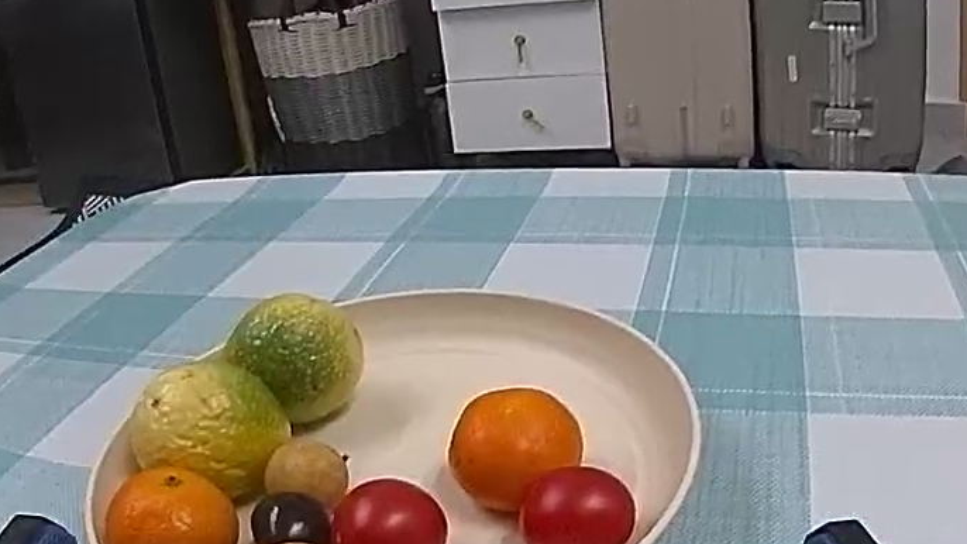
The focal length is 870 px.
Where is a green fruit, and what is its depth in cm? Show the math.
Location: (296, 357)
Opposite edges: (252, 306), (351, 399)
Size in pixels = √((351 − 252)² + (399 − 306)²) = 136 px
Real size ≈ 5.2 cm
Depth = focal length × real size / size in pixels = 870 × 5.2 / 136 = 33.3 cm
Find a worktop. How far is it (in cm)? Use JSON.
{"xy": [892, 333], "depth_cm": 33.8}
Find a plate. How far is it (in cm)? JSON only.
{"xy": [625, 368], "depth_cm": 31.3}
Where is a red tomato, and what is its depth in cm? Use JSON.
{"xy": [578, 516], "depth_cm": 23.3}
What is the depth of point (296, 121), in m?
2.040
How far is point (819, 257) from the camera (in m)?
0.416
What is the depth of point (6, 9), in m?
2.114
